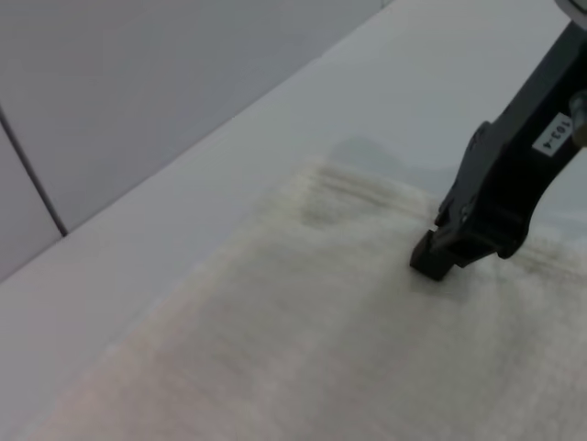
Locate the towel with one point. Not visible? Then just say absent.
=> (274, 350)
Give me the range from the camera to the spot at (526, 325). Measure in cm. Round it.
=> 29 cm
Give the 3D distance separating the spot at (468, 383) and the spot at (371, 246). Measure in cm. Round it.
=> 10 cm
